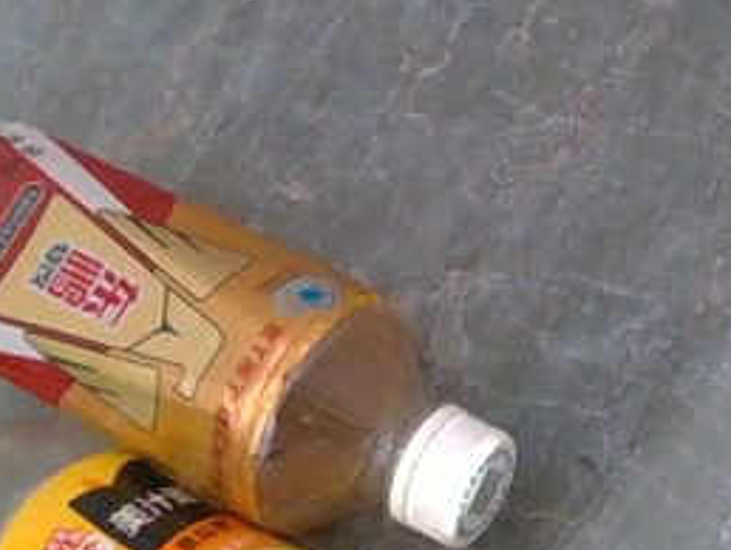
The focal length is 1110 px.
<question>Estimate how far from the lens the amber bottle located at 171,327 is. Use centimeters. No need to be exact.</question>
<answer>About 27 cm.</answer>
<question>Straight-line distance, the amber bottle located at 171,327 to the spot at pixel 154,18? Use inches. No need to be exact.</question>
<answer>I get 7 in.</answer>
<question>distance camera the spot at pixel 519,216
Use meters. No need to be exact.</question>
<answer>The spot at pixel 519,216 sits about 0.32 m away.</answer>
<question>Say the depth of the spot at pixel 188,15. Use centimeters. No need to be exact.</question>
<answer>41 cm, roughly.</answer>
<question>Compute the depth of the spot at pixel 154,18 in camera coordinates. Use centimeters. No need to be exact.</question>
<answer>Close to 41 cm.</answer>
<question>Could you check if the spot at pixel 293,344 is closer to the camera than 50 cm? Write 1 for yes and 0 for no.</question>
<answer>1</answer>
